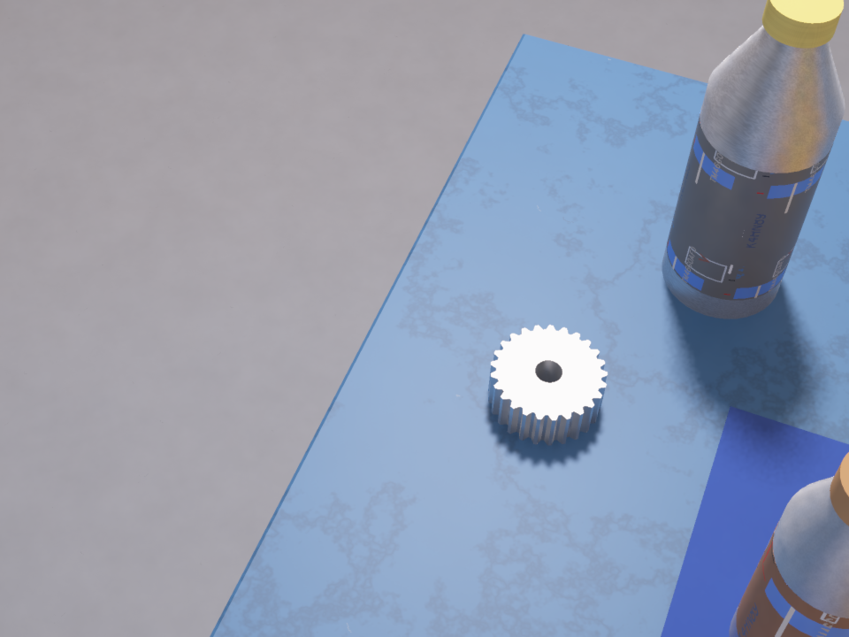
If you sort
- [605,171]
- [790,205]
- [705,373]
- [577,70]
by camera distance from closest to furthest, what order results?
1. [790,205]
2. [705,373]
3. [605,171]
4. [577,70]

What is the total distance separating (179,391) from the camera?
5.560ft

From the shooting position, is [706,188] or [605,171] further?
[605,171]

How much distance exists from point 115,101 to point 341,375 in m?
0.620

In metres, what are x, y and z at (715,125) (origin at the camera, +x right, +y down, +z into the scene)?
(0.127, -0.084, 0.577)

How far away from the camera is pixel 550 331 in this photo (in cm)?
62.5

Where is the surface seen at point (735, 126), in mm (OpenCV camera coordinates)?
(133, -82, 567)

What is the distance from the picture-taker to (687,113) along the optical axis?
2.452 ft

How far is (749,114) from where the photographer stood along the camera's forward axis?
56.2cm

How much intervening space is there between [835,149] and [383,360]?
11.33 inches

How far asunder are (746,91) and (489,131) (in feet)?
0.663

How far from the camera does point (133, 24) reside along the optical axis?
2.123 meters

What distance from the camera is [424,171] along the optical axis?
1940 mm

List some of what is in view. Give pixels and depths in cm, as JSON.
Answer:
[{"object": "gear", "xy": [546, 385], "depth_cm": 60.6}]

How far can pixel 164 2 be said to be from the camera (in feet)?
7.080

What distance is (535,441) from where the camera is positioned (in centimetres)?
61.0

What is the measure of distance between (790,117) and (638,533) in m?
0.191

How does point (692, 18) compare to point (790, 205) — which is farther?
point (692, 18)
